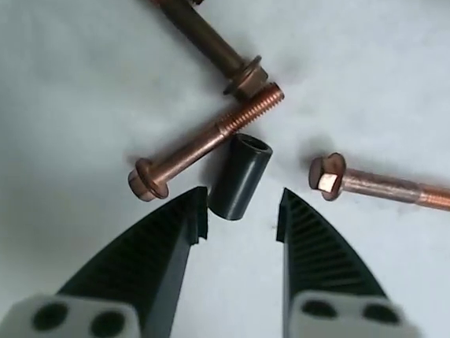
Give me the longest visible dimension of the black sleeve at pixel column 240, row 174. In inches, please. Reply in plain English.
The physical length of the black sleeve at pixel column 240, row 174 comes to roughly 1.4 inches.
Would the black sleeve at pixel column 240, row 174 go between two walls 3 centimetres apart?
Yes.
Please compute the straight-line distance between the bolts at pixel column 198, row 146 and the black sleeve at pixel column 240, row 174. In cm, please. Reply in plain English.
distance from the bolts at pixel column 198, row 146 to the black sleeve at pixel column 240, row 174 is roughly 2.0 centimetres
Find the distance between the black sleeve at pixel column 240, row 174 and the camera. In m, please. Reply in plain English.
The black sleeve at pixel column 240, row 174 appears at a camera distance of 0.142 metres.
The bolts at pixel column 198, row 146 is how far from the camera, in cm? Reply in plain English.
The camera is separated from the bolts at pixel column 198, row 146 by 14.4 centimetres.
